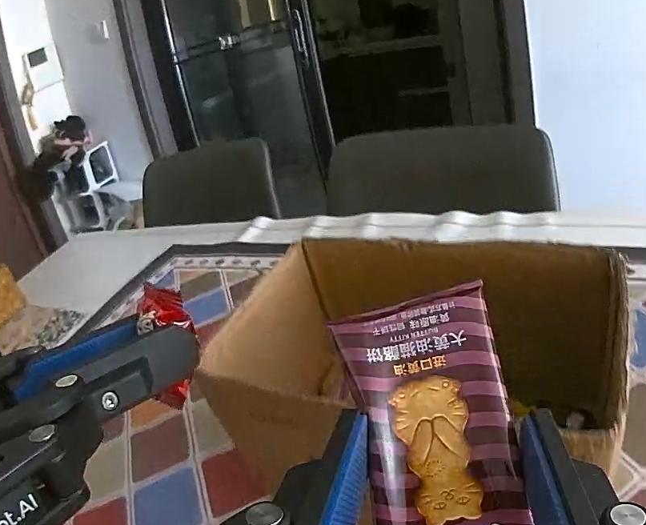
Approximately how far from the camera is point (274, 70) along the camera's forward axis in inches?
67.76

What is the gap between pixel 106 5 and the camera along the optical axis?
176.6 centimetres

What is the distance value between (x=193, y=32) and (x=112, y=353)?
6.455ft

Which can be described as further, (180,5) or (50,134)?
(50,134)

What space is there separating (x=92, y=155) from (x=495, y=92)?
1727 mm

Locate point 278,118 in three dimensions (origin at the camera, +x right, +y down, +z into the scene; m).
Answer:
(-0.186, -0.539, 1.822)

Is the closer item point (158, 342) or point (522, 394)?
point (158, 342)

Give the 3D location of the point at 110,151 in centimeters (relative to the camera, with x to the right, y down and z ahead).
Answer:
(-102.2, -51.4, 213.6)

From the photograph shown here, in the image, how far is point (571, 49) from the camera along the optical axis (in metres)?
1.107

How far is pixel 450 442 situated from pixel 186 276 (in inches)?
27.37

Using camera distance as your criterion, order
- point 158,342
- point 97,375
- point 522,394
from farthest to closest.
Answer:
1. point 522,394
2. point 158,342
3. point 97,375

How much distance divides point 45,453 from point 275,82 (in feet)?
5.940

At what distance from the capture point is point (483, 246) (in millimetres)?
303

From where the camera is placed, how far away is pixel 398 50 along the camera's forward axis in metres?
3.234

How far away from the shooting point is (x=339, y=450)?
9.5 cm

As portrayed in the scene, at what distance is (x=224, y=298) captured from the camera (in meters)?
0.663

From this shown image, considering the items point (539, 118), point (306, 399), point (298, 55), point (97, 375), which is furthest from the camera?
point (298, 55)

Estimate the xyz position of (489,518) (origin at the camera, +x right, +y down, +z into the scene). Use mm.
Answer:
(36, 59, 97)

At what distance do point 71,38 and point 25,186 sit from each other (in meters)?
0.727

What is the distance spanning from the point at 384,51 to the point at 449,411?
353.7cm

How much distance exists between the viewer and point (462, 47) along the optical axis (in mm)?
1473

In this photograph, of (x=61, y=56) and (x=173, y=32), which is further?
(x=61, y=56)

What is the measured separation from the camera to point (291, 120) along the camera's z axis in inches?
70.90
